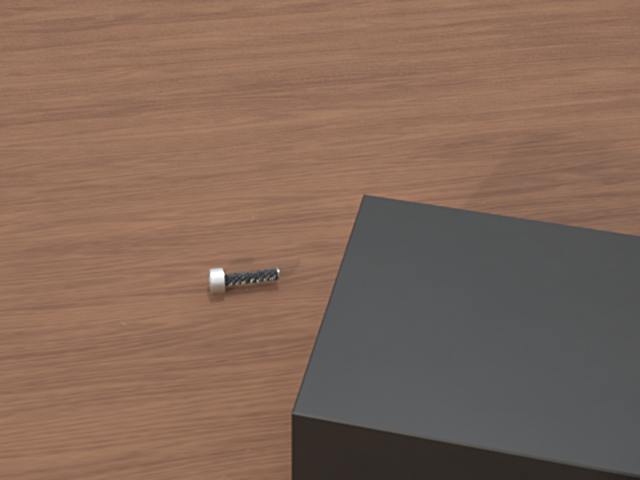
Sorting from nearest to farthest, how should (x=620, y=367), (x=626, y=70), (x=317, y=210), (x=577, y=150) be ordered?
(x=620, y=367), (x=317, y=210), (x=577, y=150), (x=626, y=70)

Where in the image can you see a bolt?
(239, 278)

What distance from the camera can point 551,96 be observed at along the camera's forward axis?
86.4 centimetres

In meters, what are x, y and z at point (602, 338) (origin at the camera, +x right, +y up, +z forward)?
(0.128, -0.045, 0.533)

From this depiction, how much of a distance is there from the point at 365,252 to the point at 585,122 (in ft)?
1.060

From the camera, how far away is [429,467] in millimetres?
497

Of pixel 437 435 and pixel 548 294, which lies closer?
pixel 437 435

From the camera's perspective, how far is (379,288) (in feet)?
1.825

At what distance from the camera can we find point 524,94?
865 millimetres

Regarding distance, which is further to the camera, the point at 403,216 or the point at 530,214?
the point at 530,214

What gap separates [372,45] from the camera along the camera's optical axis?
91.6 cm

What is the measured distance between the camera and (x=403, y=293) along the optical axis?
554 mm

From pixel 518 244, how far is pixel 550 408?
0.109 metres

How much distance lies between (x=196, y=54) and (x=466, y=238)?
0.384 m

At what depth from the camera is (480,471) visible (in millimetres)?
492

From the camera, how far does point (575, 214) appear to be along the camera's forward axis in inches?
29.77

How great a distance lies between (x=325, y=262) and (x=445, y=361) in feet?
0.677

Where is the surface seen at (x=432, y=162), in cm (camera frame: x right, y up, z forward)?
(7.6, 5.3, 79.8)
